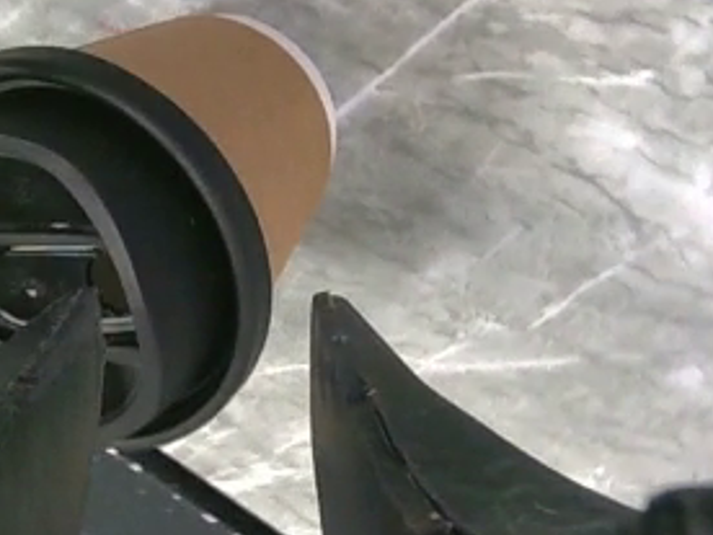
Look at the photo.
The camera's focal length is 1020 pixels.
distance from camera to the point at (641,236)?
Its depth is about 0.262 m.

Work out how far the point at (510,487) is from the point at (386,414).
Roughly 0.019 m.

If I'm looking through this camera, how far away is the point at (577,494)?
I'd say 0.082 m.

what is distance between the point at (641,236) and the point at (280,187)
Around 0.098 m.

